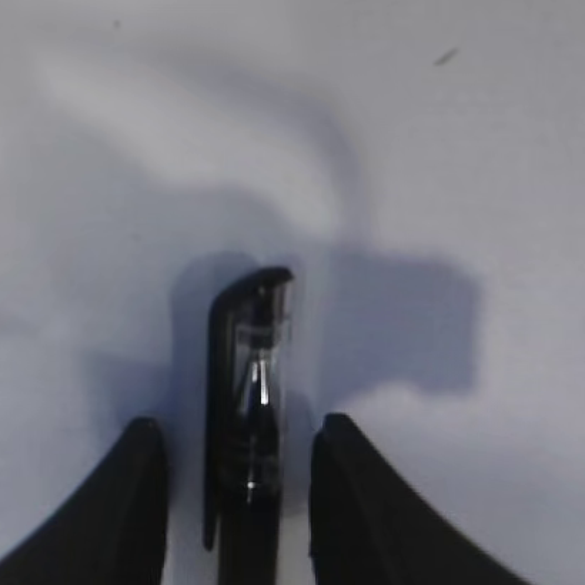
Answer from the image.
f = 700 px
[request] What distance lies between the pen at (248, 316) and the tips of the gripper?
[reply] 2.3 cm
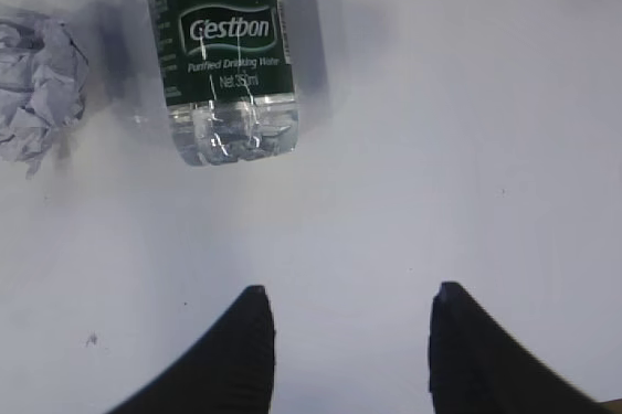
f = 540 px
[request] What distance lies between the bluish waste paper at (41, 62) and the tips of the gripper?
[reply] 19.9 cm
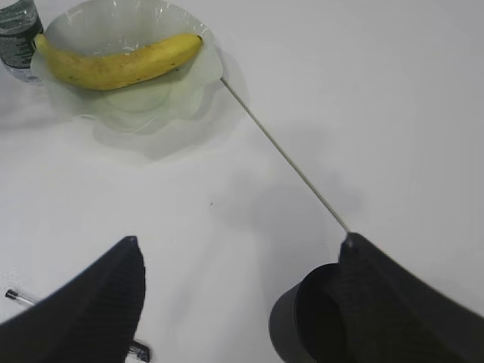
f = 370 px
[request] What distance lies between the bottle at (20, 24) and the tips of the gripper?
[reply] 42.7 cm
